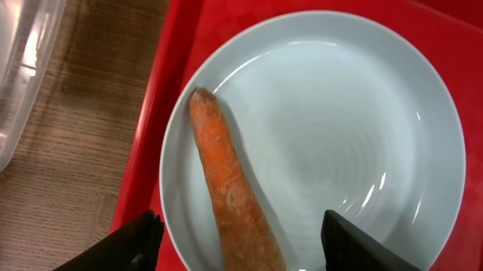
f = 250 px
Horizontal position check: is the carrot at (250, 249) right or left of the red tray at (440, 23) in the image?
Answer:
Left
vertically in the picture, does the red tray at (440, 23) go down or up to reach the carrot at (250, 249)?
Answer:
Down
